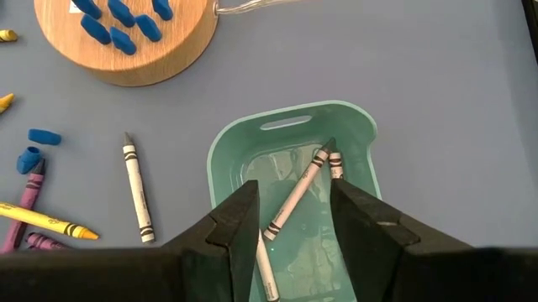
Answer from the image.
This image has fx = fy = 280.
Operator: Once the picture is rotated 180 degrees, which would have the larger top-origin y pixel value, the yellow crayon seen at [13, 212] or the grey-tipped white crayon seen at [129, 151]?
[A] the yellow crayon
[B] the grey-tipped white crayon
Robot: B
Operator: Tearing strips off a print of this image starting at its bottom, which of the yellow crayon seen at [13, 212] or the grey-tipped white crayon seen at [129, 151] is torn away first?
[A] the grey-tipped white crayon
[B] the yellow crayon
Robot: B
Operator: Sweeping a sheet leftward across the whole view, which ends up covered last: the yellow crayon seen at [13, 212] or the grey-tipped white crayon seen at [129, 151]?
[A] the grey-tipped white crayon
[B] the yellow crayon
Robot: B
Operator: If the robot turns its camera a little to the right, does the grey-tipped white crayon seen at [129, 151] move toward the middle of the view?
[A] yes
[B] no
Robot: B
